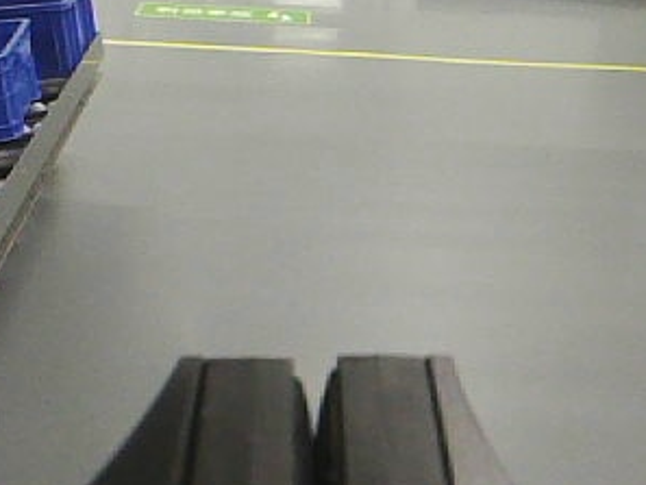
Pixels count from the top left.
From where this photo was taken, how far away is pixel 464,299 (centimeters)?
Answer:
224.8 cm.
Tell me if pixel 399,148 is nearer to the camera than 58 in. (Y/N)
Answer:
N.
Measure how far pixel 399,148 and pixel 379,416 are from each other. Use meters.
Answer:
2.988 m.
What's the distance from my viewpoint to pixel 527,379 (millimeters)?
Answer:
1978 mm.
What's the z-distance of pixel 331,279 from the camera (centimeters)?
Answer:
228.2 cm.
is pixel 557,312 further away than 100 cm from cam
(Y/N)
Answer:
Y.
